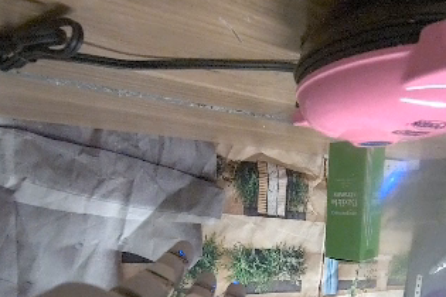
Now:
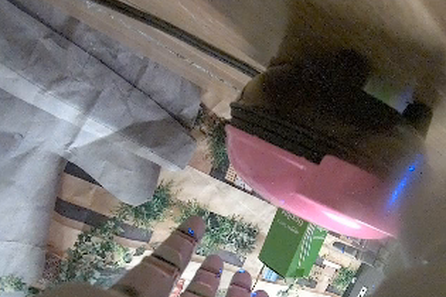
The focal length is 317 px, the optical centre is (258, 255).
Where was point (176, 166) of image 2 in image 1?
[213, 218]
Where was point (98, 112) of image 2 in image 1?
[136, 199]
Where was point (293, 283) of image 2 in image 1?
[354, 288]
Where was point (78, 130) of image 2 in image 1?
[124, 221]
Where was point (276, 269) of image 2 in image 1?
[348, 258]
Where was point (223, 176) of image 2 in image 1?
[255, 211]
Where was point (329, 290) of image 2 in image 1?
[390, 284]
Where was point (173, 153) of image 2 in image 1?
[207, 208]
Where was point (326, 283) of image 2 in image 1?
[384, 278]
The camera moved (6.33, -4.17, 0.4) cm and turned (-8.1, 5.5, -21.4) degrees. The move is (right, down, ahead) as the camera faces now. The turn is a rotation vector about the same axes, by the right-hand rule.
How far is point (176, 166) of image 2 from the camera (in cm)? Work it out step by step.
Same point in image 1: (213, 218)
Lens distortion: small, but non-square pixels can throw off triangulation
Depth: about 68.6 cm
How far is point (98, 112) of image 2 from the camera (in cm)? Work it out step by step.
Same point in image 1: (136, 199)
Lens distortion: small, but non-square pixels can throw off triangulation
Depth: about 59.8 cm
